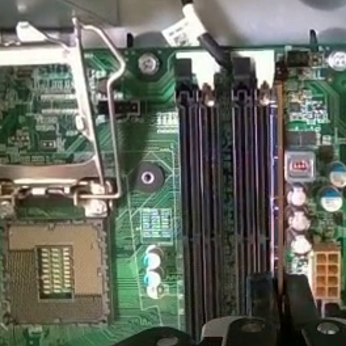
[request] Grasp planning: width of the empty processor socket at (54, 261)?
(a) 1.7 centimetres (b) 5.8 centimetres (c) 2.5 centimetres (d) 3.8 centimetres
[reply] (d)
